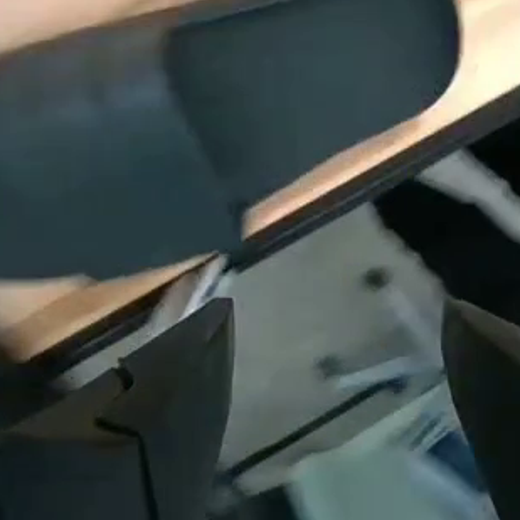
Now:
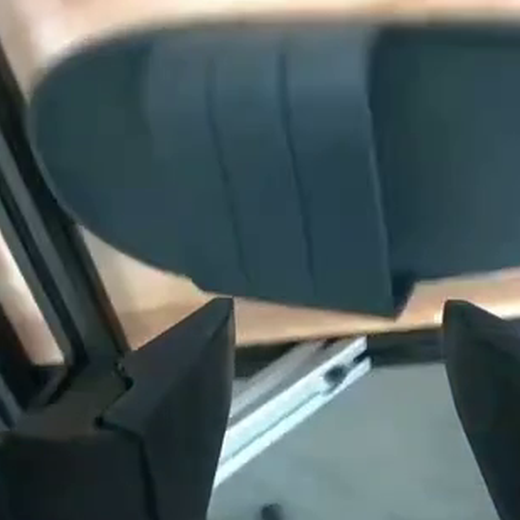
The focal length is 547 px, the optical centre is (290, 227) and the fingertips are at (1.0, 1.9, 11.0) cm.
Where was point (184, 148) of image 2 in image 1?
[31, 175]
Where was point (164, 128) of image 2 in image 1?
[11, 163]
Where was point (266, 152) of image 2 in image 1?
[107, 152]
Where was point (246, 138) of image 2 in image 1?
[89, 148]
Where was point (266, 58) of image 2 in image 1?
[81, 78]
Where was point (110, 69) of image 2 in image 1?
out of view
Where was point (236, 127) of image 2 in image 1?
[79, 142]
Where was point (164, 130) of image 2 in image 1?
[7, 167]
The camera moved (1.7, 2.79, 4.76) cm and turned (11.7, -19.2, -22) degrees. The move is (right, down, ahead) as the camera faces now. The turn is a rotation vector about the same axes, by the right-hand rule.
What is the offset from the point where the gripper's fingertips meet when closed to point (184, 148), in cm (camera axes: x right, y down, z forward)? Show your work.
Same point in image 1: (31, 175)
Lens distortion: small
Without the rotation = (31, 175) rotated by (-11.7, 19.2, 22) degrees = (243, 234)
Shift in y = 234 − 148 = 86 px
Pixels from centre = 234 − 227 = 7 px
Depth = (focal length × move down − pixels from centre × move ahead) ÷ shift = (547 × 2.79 − 7 × 4.76) ÷ 86 = (1526.13 − 33.32) ÷ 86 = 1492.81 ÷ 86 = 17.4 cm
Right of the camera = (x − centre x) × depth ÷ focal length = (184 − 290) × 17.4 ÷ 547 = -3.4 cm
Down from the camera = (y − centre y) × depth ÷ focal length = (148 − 227) × 17.4 ÷ 547 = -2.5 cm
From the fingertips = (right, down, depth) − fingertips = (-3.4, -2.5, 17.4) − (1.0, 1.9, 11.0) = (-4.4, -4.4, 6.4) cm
Is that point where the fingertips would close? no
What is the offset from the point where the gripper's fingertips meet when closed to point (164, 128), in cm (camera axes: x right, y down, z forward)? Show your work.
Same point in image 1: (11, 163)
Lens distortion: small
Without the rotation = (11, 163) rotated by (-11.7, 19.2, 22) degrees = (232, 218)
Shift in y = 218 − 128 = 90 px
Pixels from centre = 218 − 227 = -9 px
Depth = (focal length × move down − pixels from centre × move ahead) ÷ shift = (547 × 2.79 − (-9) × 4.76) ÷ 90 = (1526.13 − (-42.84)) ÷ 90 = 1568.97 ÷ 90 = 17.4 cm
Right of the camera = (x − centre x) × depth ÷ focal length = (164 − 290) × 17.4 ÷ 547 = -4.0 cm
Down from the camera = (y − centre y) × depth ÷ focal length = (128 − 227) × 17.4 ÷ 547 = -3.1 cm
From the fingertips = (right, down, depth) − fingertips = (-4.0, -3.1, 17.4) − (1.0, 1.9, 11.0) = (-5.0, -5.0, 6.4) cm
Is that point where the fingertips would close? no
